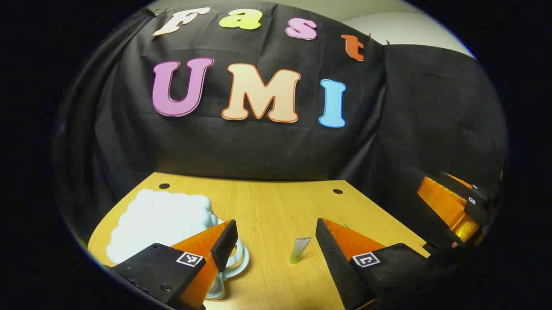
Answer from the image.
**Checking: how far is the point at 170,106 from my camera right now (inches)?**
22.1

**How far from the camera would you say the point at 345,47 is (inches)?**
24.3

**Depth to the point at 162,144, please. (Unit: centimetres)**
62.7

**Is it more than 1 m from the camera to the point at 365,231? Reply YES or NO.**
NO.

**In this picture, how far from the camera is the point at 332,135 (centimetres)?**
79.3

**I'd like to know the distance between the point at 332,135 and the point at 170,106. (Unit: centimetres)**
83.6

